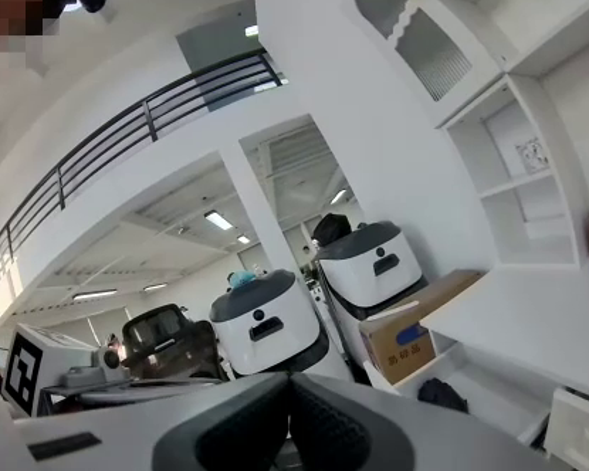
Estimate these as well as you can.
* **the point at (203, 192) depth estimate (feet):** 9.9
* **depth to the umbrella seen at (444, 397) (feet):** 1.2
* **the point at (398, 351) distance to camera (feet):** 2.5
